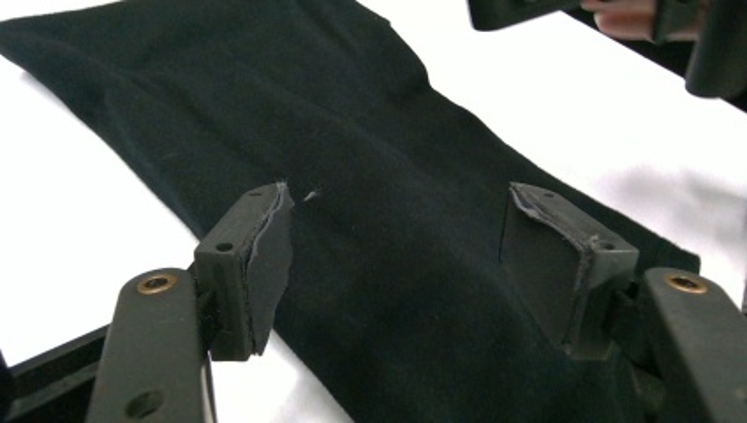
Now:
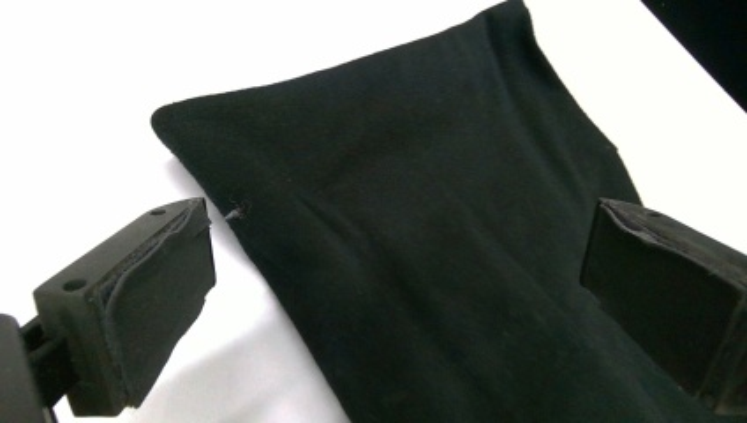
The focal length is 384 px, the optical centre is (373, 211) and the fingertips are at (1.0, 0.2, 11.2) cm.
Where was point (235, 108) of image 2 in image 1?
[50, 21]
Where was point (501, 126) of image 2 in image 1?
[288, 22]
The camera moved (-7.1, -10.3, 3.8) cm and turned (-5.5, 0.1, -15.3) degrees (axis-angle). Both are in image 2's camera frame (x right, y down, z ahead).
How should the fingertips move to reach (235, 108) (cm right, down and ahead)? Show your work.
Match in image 1: (50, 21)
Lens distortion: small
Without the rotation = (50, 21) rotated by (5.5, -0.1, 15.3) degrees = (98, -114)
Parallax in y = -114 - 108 = -222 px
Pixels from centre = -114 - 211 = -325 px
Depth = (focal length · move down - pixels from centre · move ahead) / parallax = (384 · (-10.3) - (-325) · 3.8) / (-222) = (-3955.2 - (-1235)) / (-222) = -2720.2 / (-222) = 12.3 cm
Right of the camera = (x - centre x) · depth / focal length = (235 - 373) · 12.3 / 384 = -4.4 cm
Down from the camera = (y - centre y) · depth / focal length = (108 - 211) · 12.3 / 384 = -3.3 cm
From the fingertips = (right, down, depth) - fingertips = (-4.4, -3.3, 12.3) - (1.0, 0.2, 11.2) = (-5.4, -3.5, 1.1) cm
If I closed now, would that point be between the fingertips? no
